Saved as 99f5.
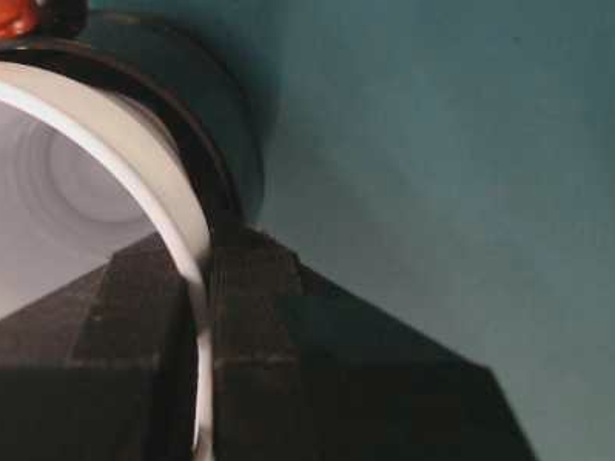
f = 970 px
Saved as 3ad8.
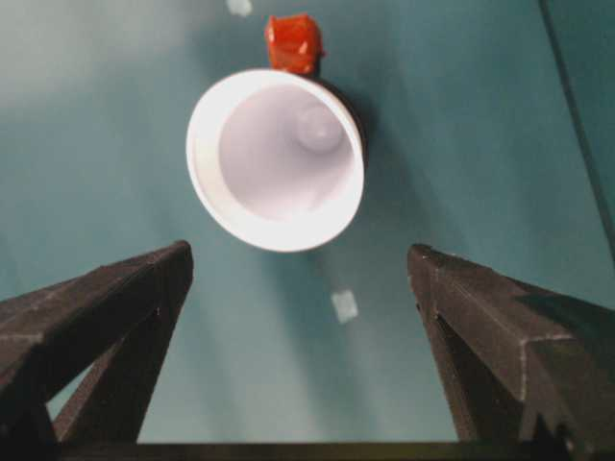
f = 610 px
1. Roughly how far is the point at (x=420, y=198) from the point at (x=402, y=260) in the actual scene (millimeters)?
~37mm
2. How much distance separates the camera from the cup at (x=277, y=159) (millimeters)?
324mm.
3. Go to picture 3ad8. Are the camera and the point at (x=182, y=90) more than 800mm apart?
no
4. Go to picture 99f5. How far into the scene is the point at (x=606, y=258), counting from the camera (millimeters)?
236mm from the camera.
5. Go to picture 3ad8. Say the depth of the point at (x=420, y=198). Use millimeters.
That's 344mm.
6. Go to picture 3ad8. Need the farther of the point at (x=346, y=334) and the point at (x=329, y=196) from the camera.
The point at (x=346, y=334) is more distant.
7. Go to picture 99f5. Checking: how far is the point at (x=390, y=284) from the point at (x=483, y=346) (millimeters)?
29mm
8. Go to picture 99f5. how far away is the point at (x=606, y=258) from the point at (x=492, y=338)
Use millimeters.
Around 34mm.
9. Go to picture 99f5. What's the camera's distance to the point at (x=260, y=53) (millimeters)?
The camera is 224mm from the point at (x=260, y=53).
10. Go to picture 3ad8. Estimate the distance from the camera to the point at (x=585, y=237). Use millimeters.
The depth is 340mm.
